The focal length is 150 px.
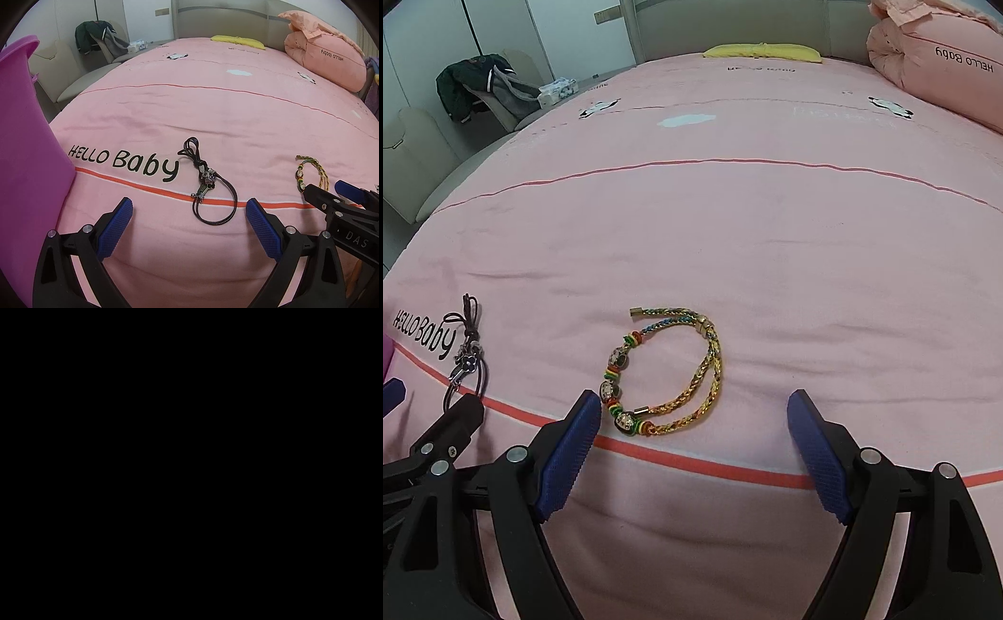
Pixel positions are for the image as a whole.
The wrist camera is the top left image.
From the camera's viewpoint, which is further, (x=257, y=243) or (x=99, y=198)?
(x=99, y=198)

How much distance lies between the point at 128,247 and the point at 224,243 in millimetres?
81

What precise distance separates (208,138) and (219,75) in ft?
0.821

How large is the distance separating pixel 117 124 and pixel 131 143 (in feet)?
0.203

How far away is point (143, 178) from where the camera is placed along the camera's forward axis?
0.142m

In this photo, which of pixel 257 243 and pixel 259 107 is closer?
pixel 257 243

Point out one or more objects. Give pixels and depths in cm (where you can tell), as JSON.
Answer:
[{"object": "folded pink duvet", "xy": [327, 61]}, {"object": "yellow pillow", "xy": [237, 41], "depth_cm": 86.4}, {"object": "purple tub", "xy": [21, 147]}]

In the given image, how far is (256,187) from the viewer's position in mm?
130

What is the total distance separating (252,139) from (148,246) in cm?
16.6

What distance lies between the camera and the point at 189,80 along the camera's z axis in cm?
30.2

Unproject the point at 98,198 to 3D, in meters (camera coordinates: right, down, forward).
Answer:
(-0.096, 0.043, 0.128)

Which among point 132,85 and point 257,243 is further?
point 132,85

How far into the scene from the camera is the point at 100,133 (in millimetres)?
199

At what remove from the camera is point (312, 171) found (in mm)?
136

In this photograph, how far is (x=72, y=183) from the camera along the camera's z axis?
0.465 feet

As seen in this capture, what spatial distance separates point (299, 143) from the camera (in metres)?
0.167

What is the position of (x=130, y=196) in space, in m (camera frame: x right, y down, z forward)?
(-0.058, 0.037, 0.130)

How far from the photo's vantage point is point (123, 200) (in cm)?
10.6
